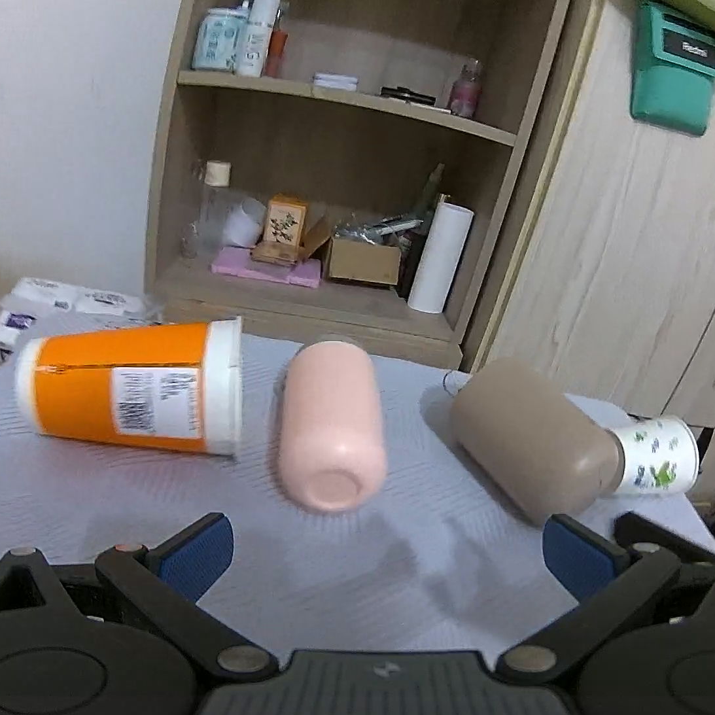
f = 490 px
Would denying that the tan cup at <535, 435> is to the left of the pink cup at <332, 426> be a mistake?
No
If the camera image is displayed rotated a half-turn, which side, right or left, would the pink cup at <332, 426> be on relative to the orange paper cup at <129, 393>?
Left
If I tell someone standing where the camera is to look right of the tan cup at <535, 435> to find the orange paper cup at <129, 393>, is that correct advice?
No
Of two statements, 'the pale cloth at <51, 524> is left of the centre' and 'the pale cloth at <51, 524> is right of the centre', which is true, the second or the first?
The first
